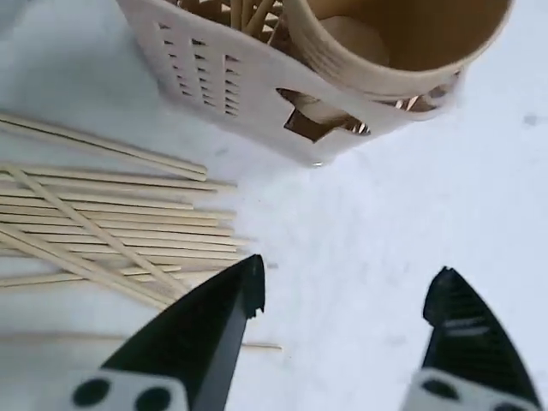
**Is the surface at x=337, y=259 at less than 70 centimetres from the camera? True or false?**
True

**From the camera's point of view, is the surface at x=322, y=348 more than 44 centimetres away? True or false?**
False

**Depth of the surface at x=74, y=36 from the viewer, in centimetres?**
26.9

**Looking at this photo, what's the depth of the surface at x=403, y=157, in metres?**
0.307

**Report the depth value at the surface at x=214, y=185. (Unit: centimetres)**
28.6

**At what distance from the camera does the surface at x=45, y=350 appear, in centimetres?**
26.8

